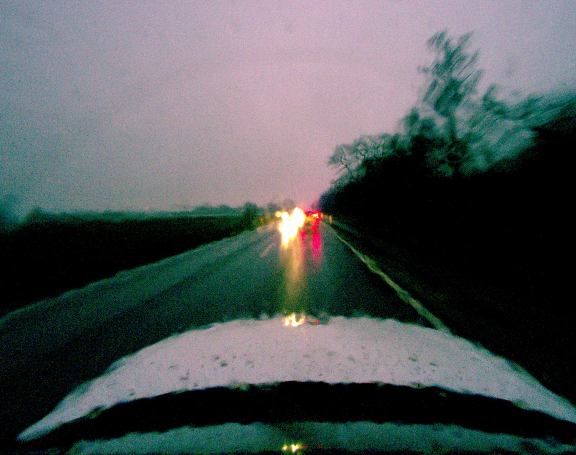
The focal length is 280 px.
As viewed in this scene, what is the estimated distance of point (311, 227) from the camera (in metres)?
23.9

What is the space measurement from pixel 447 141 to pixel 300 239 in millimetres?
12931

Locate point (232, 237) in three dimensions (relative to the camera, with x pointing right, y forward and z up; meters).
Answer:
(-3.55, 18.92, -0.59)

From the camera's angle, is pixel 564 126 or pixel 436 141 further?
pixel 436 141

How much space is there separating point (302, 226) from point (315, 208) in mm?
1826

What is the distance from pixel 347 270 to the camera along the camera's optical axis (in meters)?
7.18

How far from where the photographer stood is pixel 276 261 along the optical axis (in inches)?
337

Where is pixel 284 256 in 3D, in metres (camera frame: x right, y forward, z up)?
(-0.11, 9.44, -0.93)

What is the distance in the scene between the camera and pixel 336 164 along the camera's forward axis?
129ft

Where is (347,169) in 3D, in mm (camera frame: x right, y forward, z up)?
(8427, 39535, 8162)

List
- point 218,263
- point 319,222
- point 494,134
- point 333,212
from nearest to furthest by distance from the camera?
point 218,263, point 494,134, point 319,222, point 333,212

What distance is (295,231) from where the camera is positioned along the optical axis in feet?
79.0

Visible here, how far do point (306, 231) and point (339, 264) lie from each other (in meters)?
16.0

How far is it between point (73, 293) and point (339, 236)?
1256cm

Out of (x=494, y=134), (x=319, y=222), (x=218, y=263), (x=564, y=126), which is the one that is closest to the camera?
(x=218, y=263)

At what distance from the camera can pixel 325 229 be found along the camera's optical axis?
78.3ft

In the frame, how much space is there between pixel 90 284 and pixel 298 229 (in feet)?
56.8

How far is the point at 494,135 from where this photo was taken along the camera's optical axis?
15.9m

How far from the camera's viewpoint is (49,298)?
260 inches

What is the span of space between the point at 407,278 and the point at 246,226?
112 ft

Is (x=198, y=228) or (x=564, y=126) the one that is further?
(x=198, y=228)

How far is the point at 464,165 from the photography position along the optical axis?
16943mm

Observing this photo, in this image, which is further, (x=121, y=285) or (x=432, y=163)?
(x=432, y=163)
